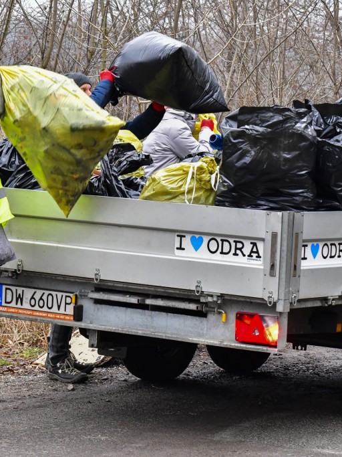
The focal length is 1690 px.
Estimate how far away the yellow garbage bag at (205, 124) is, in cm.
1429.0
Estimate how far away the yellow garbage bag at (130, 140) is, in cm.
1224.1
